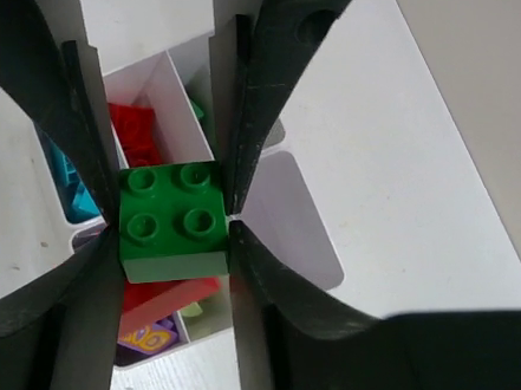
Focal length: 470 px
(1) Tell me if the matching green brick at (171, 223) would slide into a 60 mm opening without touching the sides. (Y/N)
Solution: Y
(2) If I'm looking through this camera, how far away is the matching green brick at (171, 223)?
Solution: approximately 138 mm
